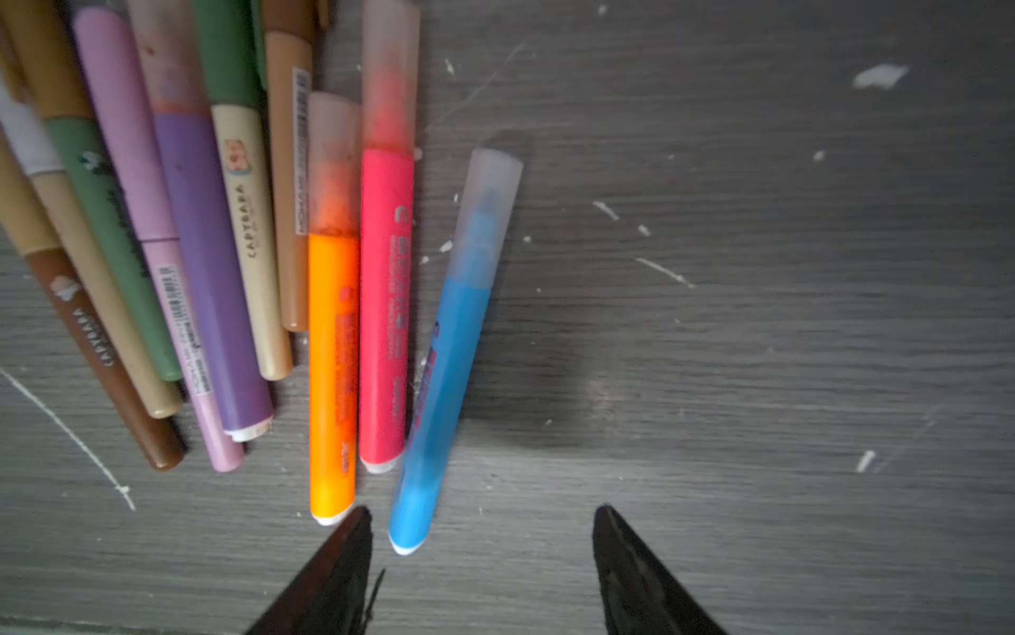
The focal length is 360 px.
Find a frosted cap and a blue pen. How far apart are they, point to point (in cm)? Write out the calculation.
Frosted cap: pixel (490, 213), depth ~ 10.3 cm
Blue pen: pixel (448, 356), depth ~ 11.1 cm
Difference across the image ~ 4.2 cm
Depth difference = 11.1 - 10.3 = 0.8 cm
Straight-line distance = sqrt(difference across the image**2 + depth difference**2) = sqrt(4.2**2 + 0.8**2) = 4.3 cm
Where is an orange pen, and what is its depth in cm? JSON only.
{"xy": [332, 374], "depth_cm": 11.3}
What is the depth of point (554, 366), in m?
0.121
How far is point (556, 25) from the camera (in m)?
0.098
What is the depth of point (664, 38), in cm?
9.6
